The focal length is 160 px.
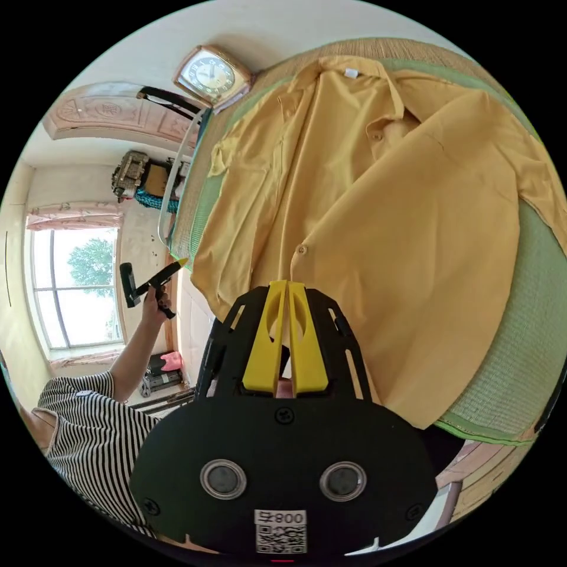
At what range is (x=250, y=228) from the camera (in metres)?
0.311

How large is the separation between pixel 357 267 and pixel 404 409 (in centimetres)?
19.7

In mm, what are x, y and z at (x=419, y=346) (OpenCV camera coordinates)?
(149, 66, 143)

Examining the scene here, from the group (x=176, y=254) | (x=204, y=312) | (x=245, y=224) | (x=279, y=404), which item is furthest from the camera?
(x=204, y=312)

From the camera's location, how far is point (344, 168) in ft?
0.641

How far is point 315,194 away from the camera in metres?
0.229

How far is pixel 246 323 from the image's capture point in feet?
0.270

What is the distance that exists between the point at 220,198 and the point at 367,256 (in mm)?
375

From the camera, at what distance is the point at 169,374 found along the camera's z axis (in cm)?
243.1

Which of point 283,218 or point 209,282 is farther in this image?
point 209,282

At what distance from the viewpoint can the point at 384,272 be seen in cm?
16.9

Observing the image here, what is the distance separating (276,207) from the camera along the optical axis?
0.893 feet

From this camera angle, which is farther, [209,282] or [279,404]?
[209,282]

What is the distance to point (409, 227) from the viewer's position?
0.149 metres

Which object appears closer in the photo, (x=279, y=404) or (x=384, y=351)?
(x=279, y=404)

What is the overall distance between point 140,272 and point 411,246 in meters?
2.995

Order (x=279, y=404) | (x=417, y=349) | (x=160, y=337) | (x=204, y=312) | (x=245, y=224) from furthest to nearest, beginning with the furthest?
1. (x=160, y=337)
2. (x=204, y=312)
3. (x=245, y=224)
4. (x=417, y=349)
5. (x=279, y=404)

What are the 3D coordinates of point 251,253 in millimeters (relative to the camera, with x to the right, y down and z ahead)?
(-66, -63, 301)

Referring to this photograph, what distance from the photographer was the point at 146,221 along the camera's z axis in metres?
1.786

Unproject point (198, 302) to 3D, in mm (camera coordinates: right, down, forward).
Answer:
(-1064, 182, 1834)

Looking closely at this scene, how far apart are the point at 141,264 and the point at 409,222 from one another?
2.962 metres

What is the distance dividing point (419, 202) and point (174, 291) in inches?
115.19

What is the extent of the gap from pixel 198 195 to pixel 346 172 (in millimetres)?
543
